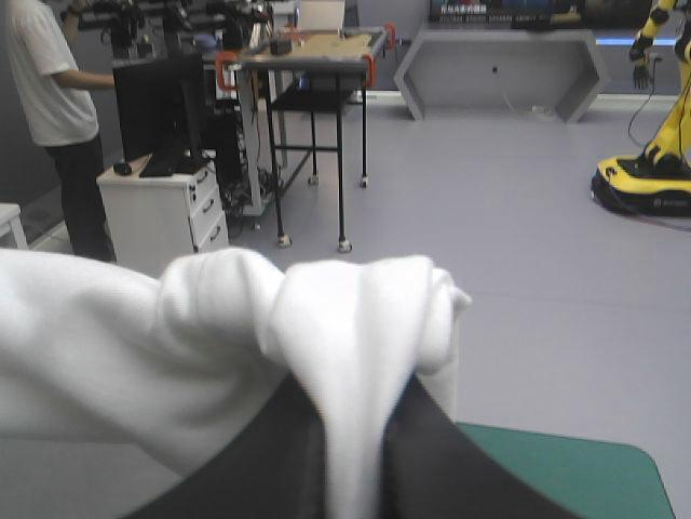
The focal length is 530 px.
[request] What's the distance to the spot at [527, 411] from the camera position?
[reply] 1.877 m
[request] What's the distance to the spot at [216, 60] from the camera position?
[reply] 2.495 m
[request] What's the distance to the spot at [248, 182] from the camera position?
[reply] 3.226 m
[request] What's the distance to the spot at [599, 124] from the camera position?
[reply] 4.637 m
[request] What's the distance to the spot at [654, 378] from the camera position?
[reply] 1.990 m
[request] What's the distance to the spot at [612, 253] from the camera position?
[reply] 2.788 m
